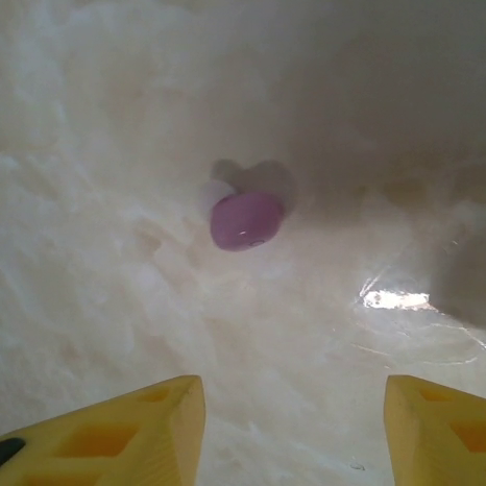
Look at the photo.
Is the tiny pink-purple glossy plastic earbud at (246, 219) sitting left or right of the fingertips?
Left.
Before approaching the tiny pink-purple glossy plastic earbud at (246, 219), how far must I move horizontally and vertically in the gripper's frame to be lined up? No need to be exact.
Left by 0.01 m; up by 0.03 m.
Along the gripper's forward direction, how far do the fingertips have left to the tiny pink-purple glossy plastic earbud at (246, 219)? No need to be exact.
About 0.03 m.
